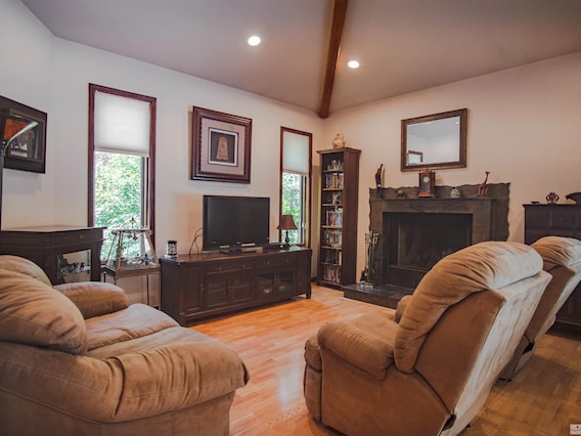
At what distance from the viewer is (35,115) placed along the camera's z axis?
3.09 meters

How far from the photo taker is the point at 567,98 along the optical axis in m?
4.03

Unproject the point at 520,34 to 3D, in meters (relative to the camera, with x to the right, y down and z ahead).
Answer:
(2.47, -1.98, 3.88)

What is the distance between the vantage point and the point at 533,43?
396 centimetres

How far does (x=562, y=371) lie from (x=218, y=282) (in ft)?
10.7

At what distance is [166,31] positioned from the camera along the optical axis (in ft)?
12.4

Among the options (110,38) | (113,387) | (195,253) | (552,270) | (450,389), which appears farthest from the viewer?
(195,253)

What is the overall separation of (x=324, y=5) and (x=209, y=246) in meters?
3.08

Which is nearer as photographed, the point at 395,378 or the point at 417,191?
the point at 395,378

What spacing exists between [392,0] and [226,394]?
13.5 feet

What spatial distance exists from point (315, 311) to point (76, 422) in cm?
346

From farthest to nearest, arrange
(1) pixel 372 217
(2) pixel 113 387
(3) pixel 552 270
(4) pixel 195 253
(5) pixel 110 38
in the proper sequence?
(1) pixel 372 217 > (4) pixel 195 253 > (5) pixel 110 38 > (3) pixel 552 270 > (2) pixel 113 387

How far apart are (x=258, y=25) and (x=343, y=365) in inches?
146

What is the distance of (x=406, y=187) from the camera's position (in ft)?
17.4

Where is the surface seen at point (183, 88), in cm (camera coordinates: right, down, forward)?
(-135, -163, 447)

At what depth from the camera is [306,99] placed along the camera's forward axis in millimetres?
5771

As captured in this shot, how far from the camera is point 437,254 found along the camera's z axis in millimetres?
5128

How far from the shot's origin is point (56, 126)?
3.51 metres

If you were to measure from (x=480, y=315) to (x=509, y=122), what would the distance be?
12.8ft

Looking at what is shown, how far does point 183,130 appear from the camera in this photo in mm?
4477

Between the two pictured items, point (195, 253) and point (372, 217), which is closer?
point (195, 253)

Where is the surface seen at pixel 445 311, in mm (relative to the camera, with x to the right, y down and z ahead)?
(651, 394, 1513)

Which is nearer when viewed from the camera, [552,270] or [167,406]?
[167,406]
